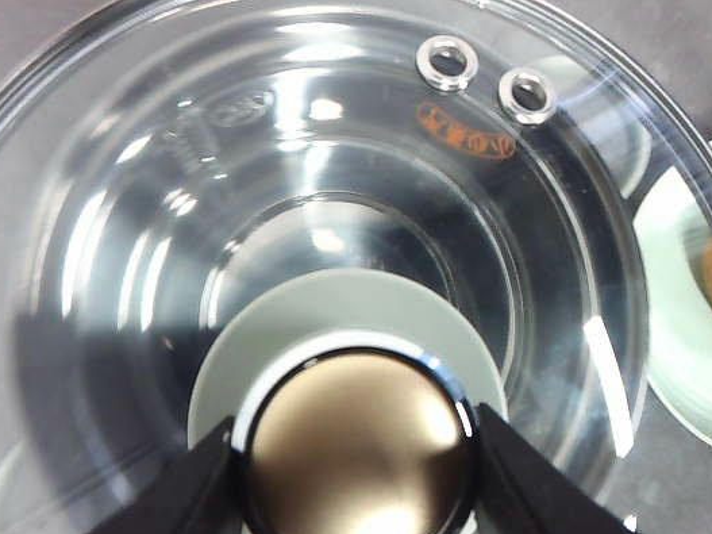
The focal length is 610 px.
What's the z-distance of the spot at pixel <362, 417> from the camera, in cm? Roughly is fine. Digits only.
10
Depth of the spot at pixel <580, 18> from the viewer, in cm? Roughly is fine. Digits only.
41
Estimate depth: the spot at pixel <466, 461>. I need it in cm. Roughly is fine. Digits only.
11
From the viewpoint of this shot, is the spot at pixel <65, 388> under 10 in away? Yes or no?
Yes
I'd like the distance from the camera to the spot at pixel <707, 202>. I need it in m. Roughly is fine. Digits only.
0.18
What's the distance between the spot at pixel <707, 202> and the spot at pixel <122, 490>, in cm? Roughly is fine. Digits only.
21
